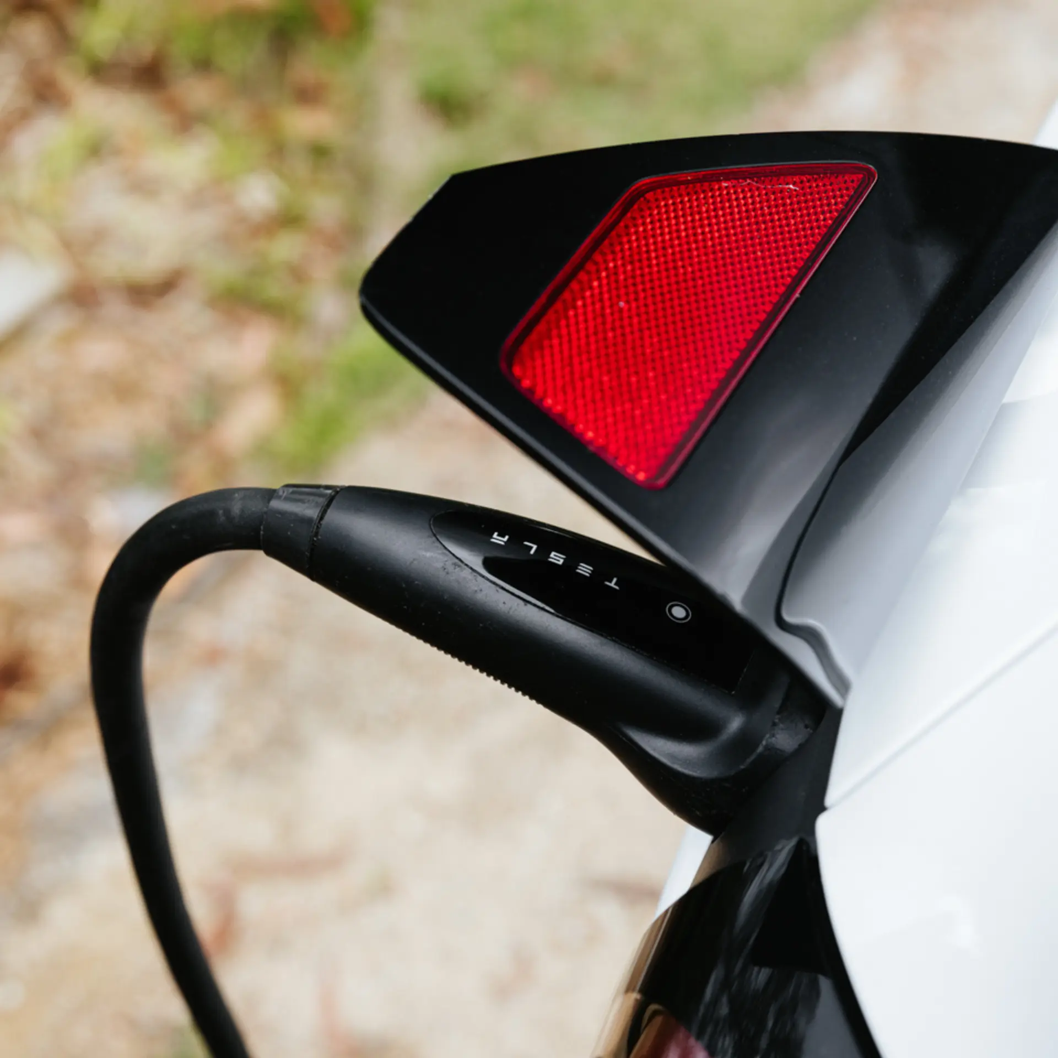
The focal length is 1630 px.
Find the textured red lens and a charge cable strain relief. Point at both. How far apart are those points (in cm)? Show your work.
Textured red lens: at (675, 306), depth ≈ 49.2 cm
Charge cable strain relief: at (295, 523), depth ≈ 57.3 cm
Gap across the image ≈ 14.2 cm
Depth gap = 57.3 - 49.2 = 8.1 cm
Total distance = sqrt(gap across the image^2 + depth gap^2) = sqrt(14.2^2 + 8.1^2) = 16.3 cm
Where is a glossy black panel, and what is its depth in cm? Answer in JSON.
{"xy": [603, 593], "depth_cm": 55.0}
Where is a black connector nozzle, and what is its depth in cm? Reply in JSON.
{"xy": [566, 634], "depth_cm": 54.4}
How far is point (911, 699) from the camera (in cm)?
49.0
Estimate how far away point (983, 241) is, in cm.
51.7
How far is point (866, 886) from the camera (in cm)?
47.4
